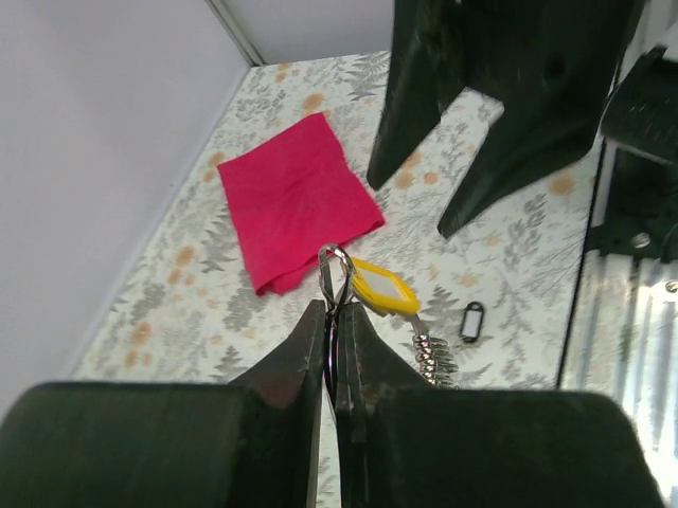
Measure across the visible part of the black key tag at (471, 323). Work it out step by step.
Real size ≈ 4.7 cm
Edges: (468, 342), (476, 302)
Size in the image = √((476 - 468)² + (342 - 302)²) = 41 px
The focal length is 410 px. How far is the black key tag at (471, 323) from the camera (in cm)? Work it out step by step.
Distance = focal length × real size / size in the image = 410 × 4.7 / 41 = 47.0 cm
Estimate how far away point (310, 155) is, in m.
0.671
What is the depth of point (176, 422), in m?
0.031
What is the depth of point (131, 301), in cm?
71.9
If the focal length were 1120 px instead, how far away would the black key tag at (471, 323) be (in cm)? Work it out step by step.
Distance = focal length × real size / size in the image = 1120 × 4.7 / 41 = 128.4 cm
